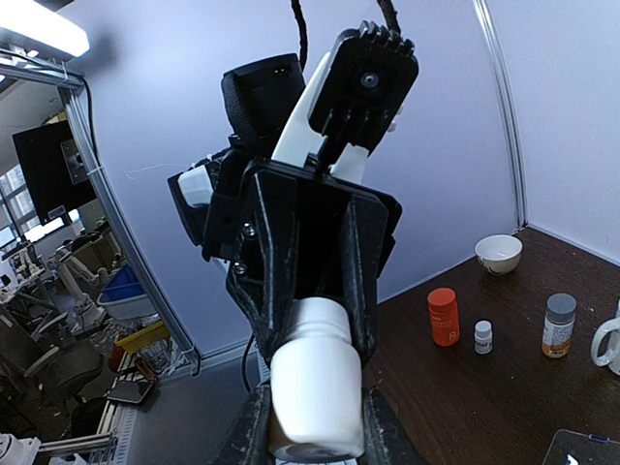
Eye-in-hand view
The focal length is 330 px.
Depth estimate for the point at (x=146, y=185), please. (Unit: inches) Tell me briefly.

The point at (x=146, y=185) sits 24.9 inches from the camera.

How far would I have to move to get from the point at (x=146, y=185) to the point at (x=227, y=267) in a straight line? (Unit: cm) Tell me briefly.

As the crow flies, the point at (x=146, y=185) to the point at (x=227, y=267) is 25.7 centimeters.

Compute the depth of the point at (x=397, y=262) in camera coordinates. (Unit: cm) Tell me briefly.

The camera is separated from the point at (x=397, y=262) by 82.9 centimeters.

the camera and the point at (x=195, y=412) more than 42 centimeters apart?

Yes.

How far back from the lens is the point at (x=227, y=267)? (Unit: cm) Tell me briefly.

The camera is separated from the point at (x=227, y=267) by 72.4 centimeters.

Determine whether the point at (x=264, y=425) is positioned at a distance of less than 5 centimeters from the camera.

No.

